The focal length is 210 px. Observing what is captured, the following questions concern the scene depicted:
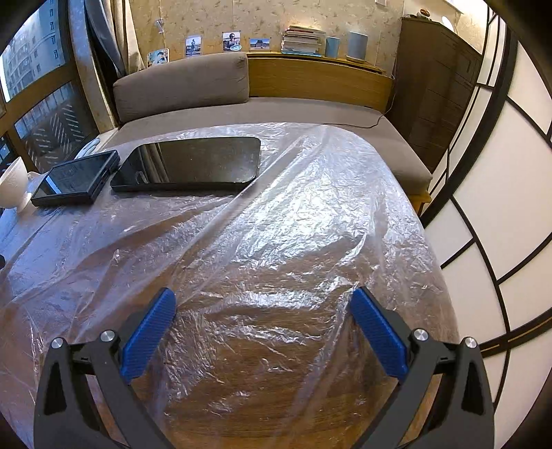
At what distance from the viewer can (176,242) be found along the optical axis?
0.133 m

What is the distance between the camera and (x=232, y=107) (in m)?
1.101

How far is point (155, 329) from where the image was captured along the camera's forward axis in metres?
0.080

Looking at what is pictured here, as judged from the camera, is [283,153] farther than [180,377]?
Yes

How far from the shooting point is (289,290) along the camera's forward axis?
0.115m

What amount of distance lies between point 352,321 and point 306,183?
109 millimetres

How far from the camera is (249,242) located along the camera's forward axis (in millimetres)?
133

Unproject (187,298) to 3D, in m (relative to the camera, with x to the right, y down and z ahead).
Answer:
(-0.045, 0.039, 0.111)

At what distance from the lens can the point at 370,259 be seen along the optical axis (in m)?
0.125

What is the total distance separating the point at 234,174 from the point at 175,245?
2.84 inches

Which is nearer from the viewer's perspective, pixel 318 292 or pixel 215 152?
pixel 318 292

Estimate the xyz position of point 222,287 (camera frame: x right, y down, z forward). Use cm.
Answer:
(-2.5, 3.2, 11.6)

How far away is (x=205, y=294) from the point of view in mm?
113

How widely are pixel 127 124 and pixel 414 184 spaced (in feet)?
5.831

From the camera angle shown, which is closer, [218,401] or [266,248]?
[218,401]

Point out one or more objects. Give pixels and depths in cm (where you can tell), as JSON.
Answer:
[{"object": "small black tablet", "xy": [78, 181]}, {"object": "larger black glass panel", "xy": [193, 164]}, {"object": "wrinkled clear plastic sheet", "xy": [276, 214]}, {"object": "grey sofa", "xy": [193, 90], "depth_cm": 102.4}]

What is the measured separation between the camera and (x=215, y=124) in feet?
3.171

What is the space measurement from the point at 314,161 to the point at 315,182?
3.0cm
